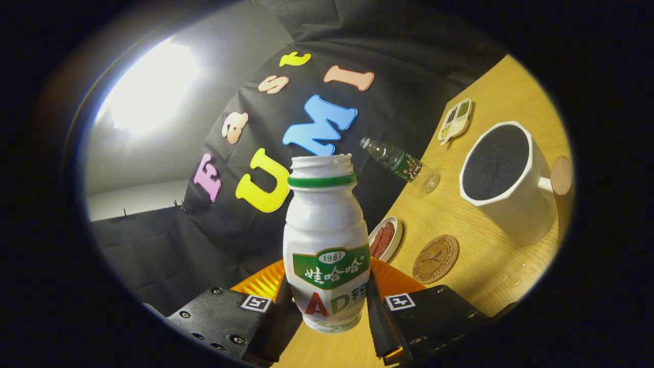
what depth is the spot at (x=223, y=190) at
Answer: 83.3 cm
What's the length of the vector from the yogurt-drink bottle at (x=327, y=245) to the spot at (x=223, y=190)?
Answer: 98.1 cm
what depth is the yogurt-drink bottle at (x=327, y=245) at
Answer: 8.3 cm
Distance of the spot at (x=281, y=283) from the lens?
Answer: 9.1 cm
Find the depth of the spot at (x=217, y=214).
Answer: 83.7 cm
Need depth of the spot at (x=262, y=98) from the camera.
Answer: 81.9 cm
